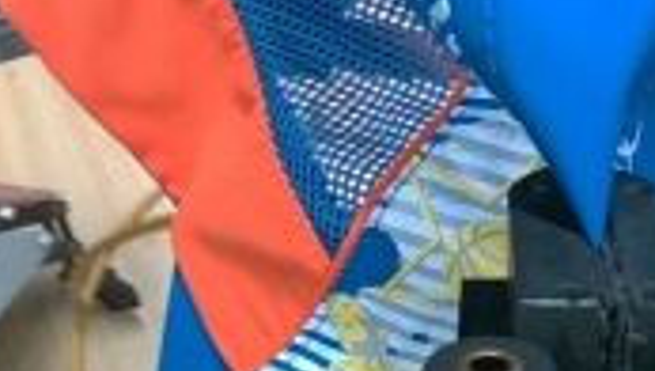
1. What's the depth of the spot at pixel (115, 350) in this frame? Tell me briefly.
About 18.9 inches.
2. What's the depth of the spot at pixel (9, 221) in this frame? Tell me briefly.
About 16.0 inches.
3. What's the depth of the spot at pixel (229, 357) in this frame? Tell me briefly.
About 5.7 inches.
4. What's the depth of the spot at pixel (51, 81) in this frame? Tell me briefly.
About 22.8 inches.
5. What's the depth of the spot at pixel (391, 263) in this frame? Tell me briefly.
About 5.3 inches.
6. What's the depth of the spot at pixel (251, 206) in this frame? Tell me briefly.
About 5.7 inches.
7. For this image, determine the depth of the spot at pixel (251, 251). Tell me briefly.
5.7 inches or so.
